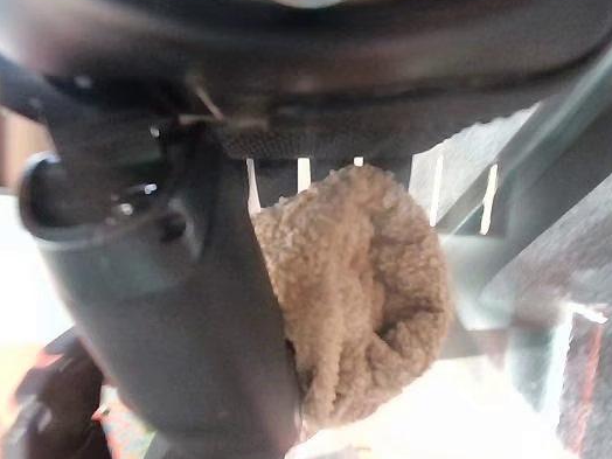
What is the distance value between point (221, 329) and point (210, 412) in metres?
0.022

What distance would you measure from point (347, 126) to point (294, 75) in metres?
0.016

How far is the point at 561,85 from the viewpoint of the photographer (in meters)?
0.059

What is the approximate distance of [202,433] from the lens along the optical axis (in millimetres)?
76

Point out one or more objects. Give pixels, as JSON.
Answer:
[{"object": "cloth", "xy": [362, 285]}]

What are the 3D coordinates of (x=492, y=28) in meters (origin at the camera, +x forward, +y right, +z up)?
(0.048, 0.024, 0.026)

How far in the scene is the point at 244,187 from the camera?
0.236 feet

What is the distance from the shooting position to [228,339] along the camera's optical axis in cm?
6.8

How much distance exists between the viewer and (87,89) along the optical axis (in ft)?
0.176

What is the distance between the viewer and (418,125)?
6.5cm

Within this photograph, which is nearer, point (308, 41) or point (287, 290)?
point (308, 41)

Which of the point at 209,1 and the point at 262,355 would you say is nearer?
the point at 209,1

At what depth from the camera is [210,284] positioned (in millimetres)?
63

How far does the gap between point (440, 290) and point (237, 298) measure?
48 mm

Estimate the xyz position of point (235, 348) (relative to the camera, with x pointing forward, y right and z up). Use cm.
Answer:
(6.9, -1.4, -2.4)

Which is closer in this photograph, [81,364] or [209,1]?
[209,1]

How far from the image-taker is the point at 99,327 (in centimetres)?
6.2

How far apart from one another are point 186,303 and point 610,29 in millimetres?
76
